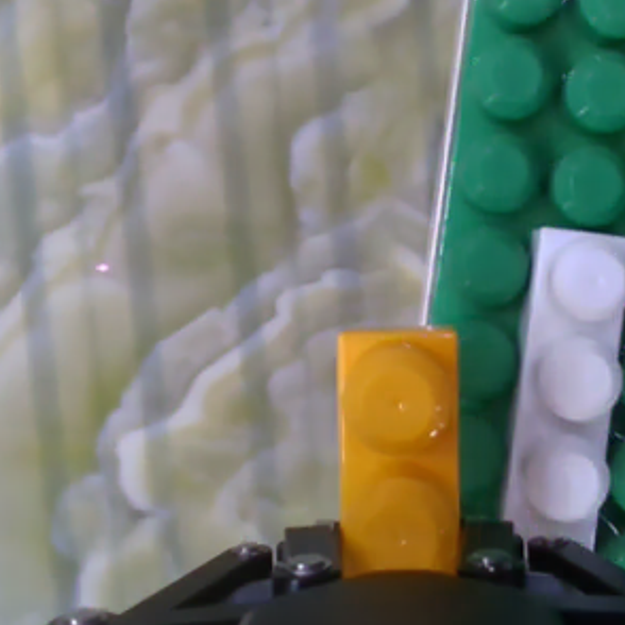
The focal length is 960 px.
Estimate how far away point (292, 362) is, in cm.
37.6
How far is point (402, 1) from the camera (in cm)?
37.7
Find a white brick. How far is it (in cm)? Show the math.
Location: (568, 387)
Edge pixels: (520, 379), (619, 392)
Size in pixels = sqrt((619 - 520)^2 + (392 - 379)^2) = 100 px
Actual size: about 3.2 cm
Depth = focal length * actual size / size in pixels = 960 * 3.2 / 100 = 30.7 cm
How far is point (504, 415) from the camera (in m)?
0.321
